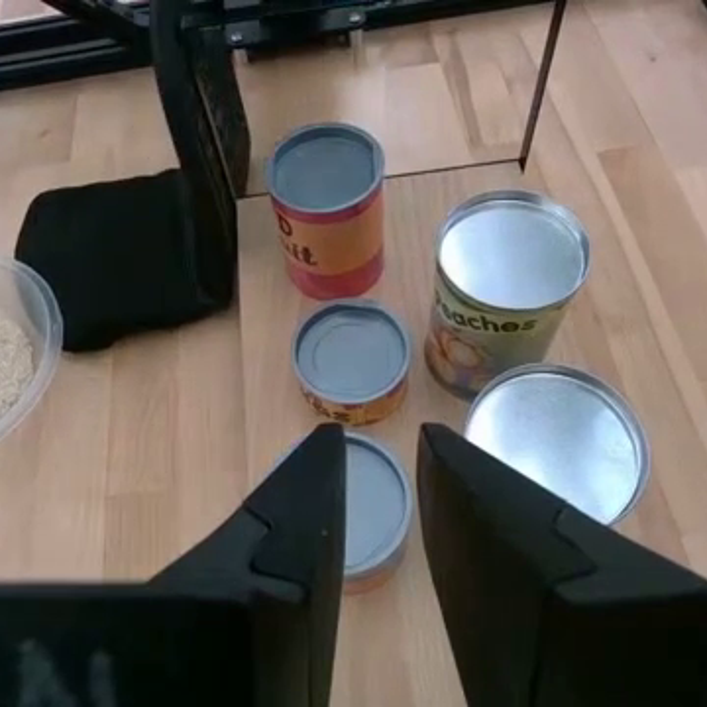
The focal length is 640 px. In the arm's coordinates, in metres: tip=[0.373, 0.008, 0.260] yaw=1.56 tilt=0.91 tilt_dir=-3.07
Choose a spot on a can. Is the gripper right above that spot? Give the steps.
Can: pixel (511, 242)
Going straight down, the gripper lands at: (394, 635)
Offset right in the image ≈ 0.063 m
Offset up in the image ≈ 0.152 m
Image right, in the arm's axes = (cos(yaw), sin(yaw)) = (cos(1.56), sin(1.56)) = (0.011, 1.000)
Image up, in the arm's axes = (-sin(yaw), cos(yaw)) = (-1.000, 0.011)
Move = offset right × image right + offset up × image up = 0.063 × (0.011, 1.000) + 0.152 × (-1.000, 0.011) = (-0.151, 0.065) m
Target = tip + move = (0.373, 0.008) + (-0.151, 0.065) = (0.222, 0.073) m
Distance to move = √((-0.151)² + 0.065²) = 0.164 m
Lined up (within 0.02 m)? 0.164 ≥ 0.02, so no
